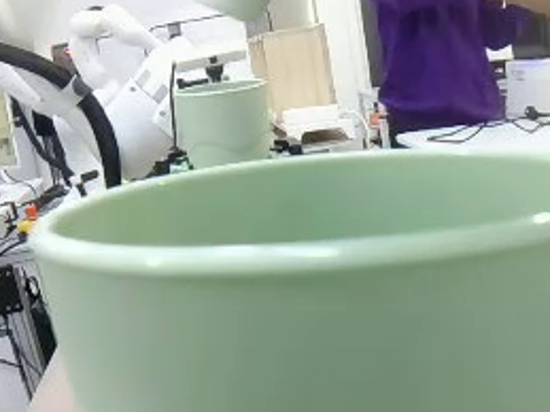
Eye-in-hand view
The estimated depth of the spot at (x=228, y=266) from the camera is 0.06 m.
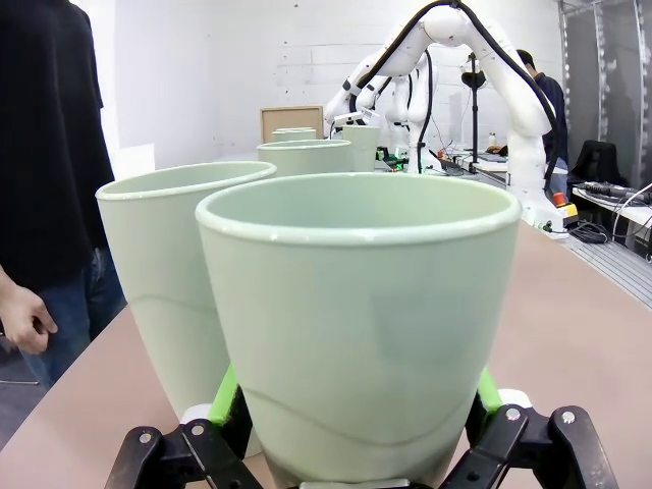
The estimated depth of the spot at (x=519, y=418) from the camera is 0.08 m.
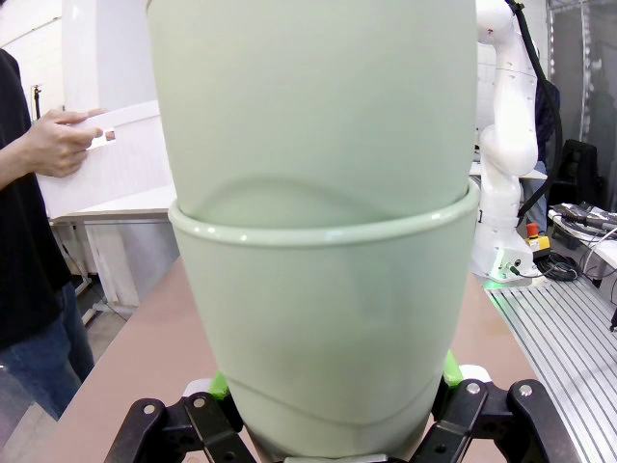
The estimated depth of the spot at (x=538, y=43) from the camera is 3.10 m.
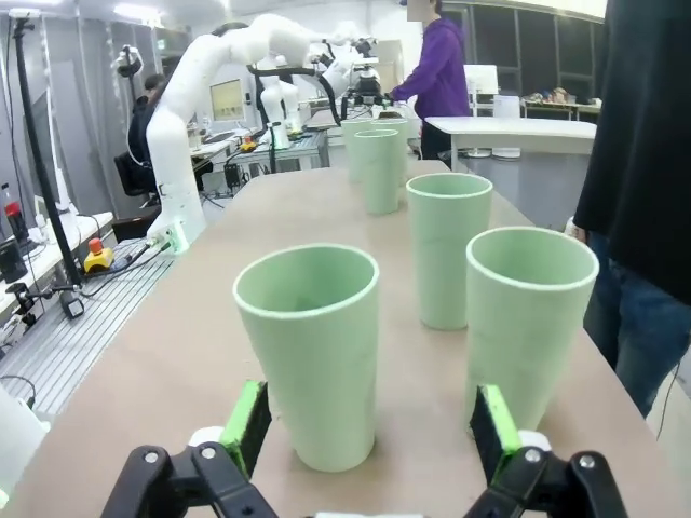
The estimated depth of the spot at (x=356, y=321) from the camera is 0.21 m.
